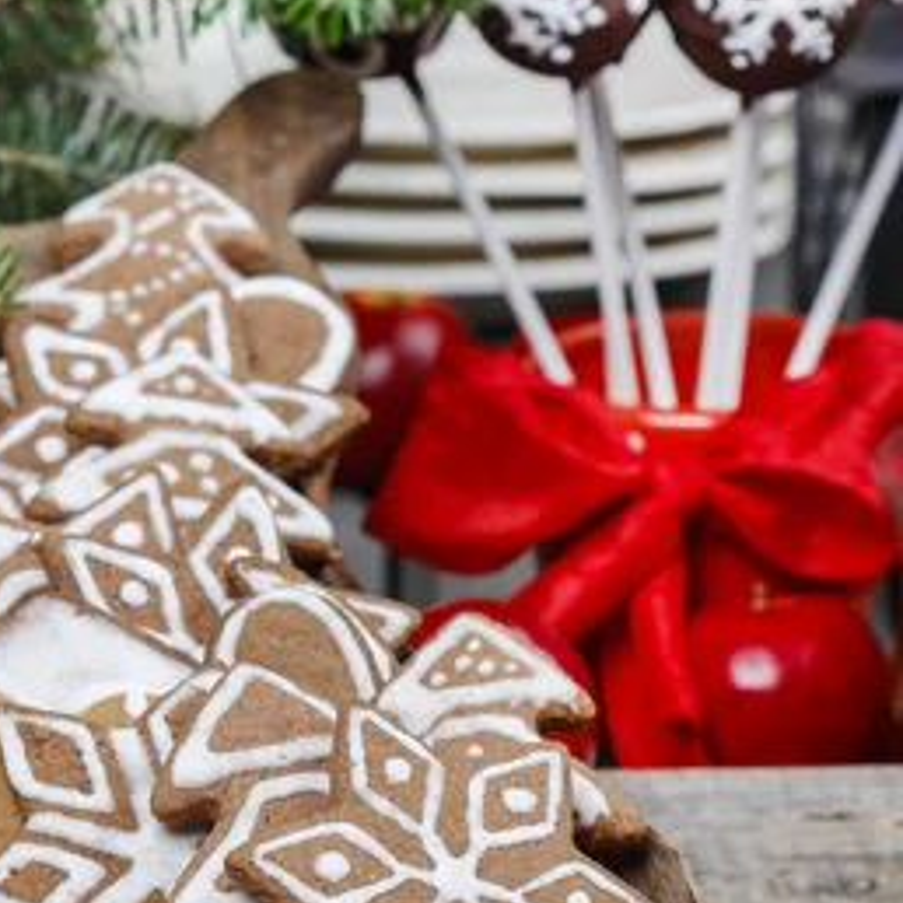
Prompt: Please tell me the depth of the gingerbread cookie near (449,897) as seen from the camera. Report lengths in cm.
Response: 69.5 cm

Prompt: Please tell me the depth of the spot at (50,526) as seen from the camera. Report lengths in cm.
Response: 77.3 cm

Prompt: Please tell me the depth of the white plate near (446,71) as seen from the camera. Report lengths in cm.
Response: 104.5 cm

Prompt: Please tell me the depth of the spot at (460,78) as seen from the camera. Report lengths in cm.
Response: 104.6 cm

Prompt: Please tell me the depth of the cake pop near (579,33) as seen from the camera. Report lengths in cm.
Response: 81.3 cm

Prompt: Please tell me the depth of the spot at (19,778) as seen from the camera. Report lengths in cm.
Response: 71.4 cm

